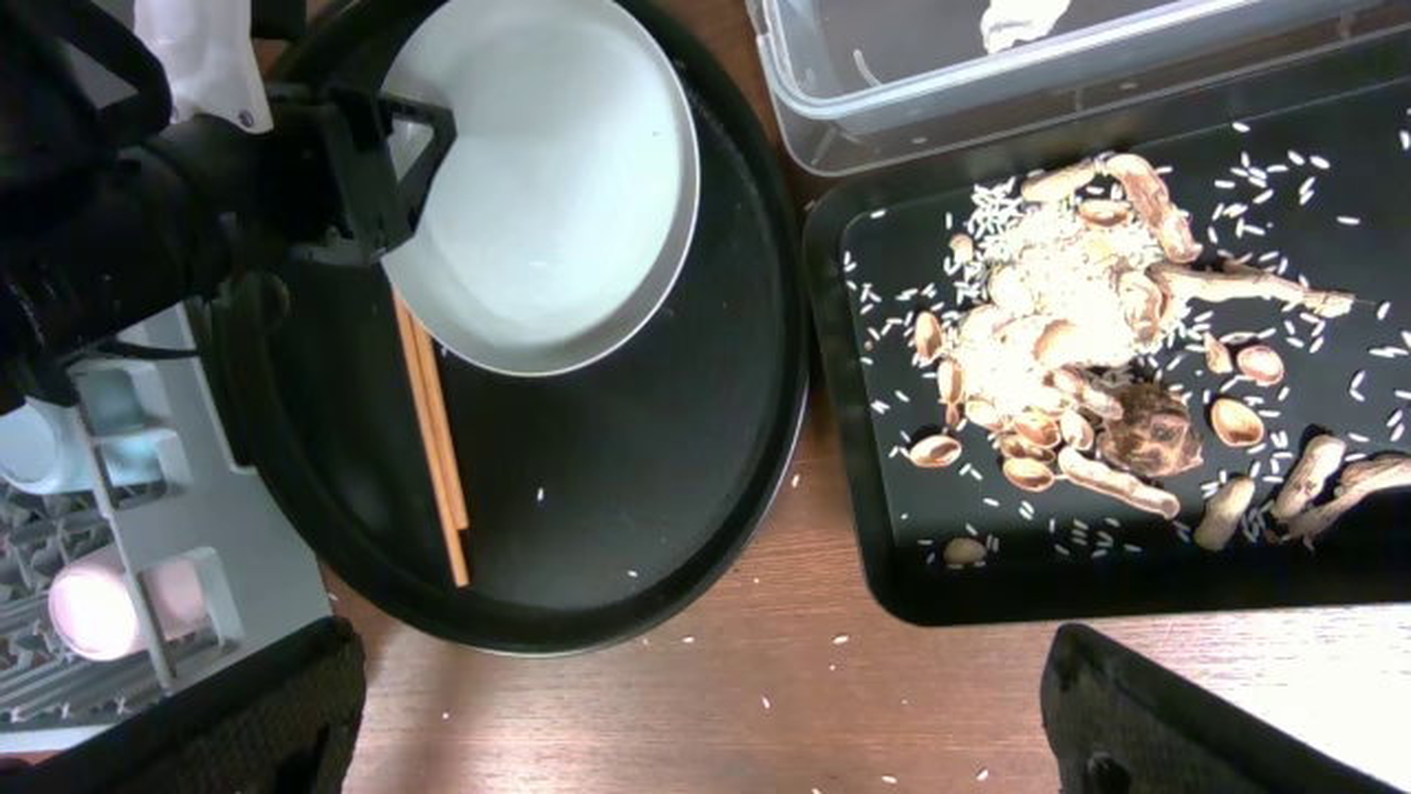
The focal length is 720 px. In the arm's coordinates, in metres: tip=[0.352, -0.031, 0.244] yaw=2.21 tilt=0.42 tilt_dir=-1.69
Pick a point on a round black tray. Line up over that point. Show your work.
Round black tray: at (649, 440)
Where the gripper would land: (871, 399)
Offset right in the picture ≈ -0.110 m
Offset up in the picture ≈ -0.026 m
Picture right, in the arm's axes = (cos(yaw), sin(yaw)) = (cos(2.21), sin(2.21)) = (-0.597, 0.803)
Picture up, in the arm's axes = (-sin(yaw), cos(yaw)) = (-0.803, -0.597)
Move = offset right · picture right + offset up · picture up = -0.110 · (-0.597, 0.803) + (-0.026) · (-0.803, -0.597) = (0.087, -0.073) m
Goal = tip + move = (0.352, -0.031) + (0.087, -0.073) = (0.439, -0.104) m
Distance to move = √(0.087² + (-0.073)²) = 0.114 m
Lined up to begin with (within 0.02 m)? 0.114 ≥ 0.02, so no
